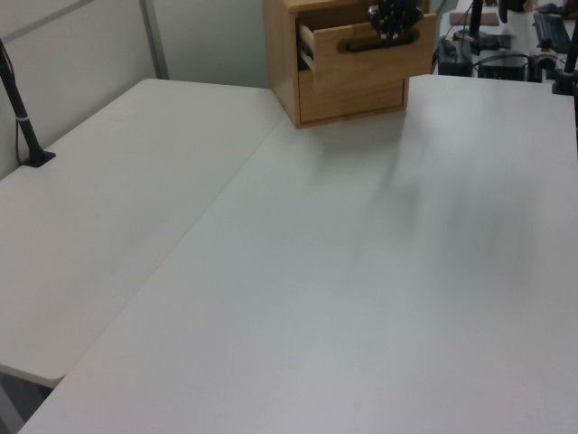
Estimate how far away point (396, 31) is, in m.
1.24
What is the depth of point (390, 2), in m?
1.15
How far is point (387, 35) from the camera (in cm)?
124.6
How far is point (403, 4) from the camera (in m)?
1.15
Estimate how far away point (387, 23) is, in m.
1.21
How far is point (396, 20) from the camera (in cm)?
121.3
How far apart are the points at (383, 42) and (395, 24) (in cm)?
5.3
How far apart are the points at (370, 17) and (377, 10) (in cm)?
2.1
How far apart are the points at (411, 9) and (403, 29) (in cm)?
5.1
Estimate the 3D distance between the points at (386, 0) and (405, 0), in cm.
4.2
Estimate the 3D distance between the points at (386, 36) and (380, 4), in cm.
9.0
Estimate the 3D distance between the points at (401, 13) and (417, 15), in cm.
4.5
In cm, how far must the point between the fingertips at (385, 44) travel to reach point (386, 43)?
1.5
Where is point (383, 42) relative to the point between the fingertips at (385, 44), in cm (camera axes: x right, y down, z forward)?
-0.7, -0.1, -1.7
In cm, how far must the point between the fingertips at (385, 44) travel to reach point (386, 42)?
2.1
